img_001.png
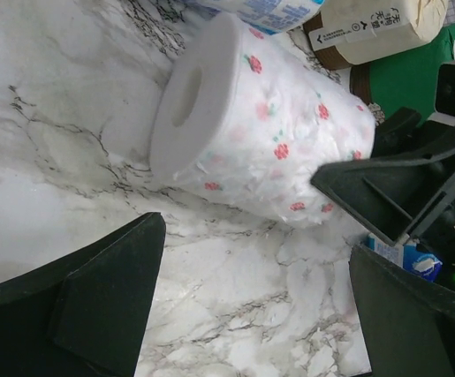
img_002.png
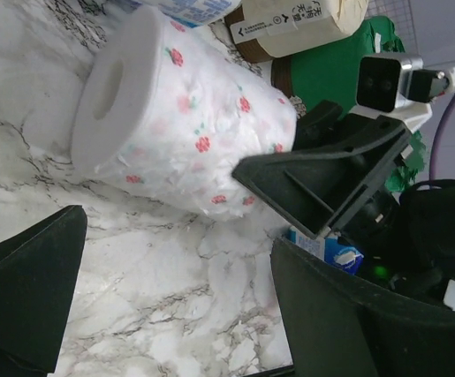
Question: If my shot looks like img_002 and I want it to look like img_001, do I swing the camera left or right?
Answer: Left.

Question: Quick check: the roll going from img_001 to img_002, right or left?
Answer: Left.

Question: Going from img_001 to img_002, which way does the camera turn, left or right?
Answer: Right.

